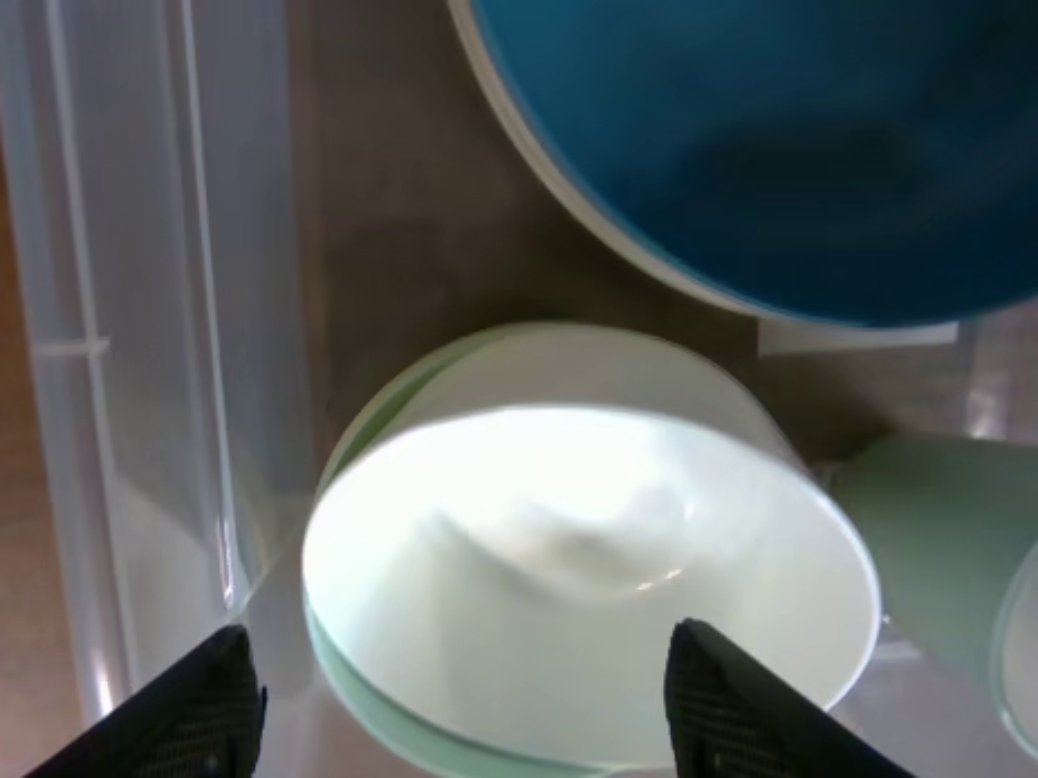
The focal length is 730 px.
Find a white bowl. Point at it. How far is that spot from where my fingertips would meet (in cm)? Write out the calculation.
Where the fingertips would meet: at (464, 662), depth ≈ 9.5 cm
White bowl: at (476, 637), depth ≈ 19.3 cm
Forward = object depth - fingertip depth = 19.3 - 9.5 = 9.8 cm
Right of the fingertips ≈ 0.2 cm
Down from the fingertips ≈ 2.8 cm
Distance = √(forward² + right² + down²) = √(9.8² + 0.2² + 2.8²) = 10.2 cm
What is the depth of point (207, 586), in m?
0.23
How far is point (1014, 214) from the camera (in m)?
0.19
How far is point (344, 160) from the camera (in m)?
0.21
